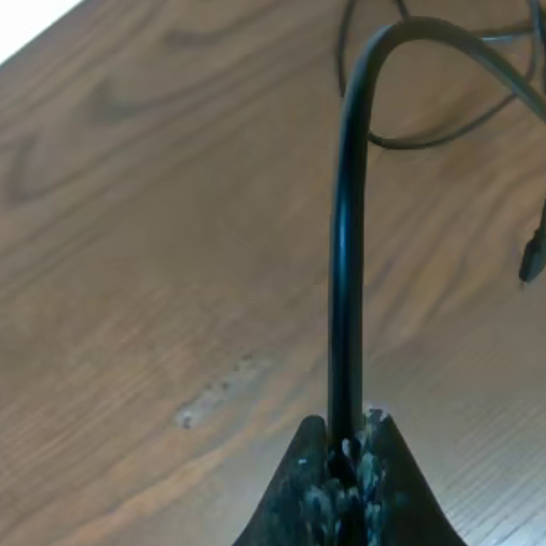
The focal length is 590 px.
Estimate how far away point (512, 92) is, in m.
0.410
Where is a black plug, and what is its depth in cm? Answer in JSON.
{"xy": [537, 251], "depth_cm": 40.0}
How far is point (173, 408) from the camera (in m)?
0.422
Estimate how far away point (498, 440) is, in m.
0.396
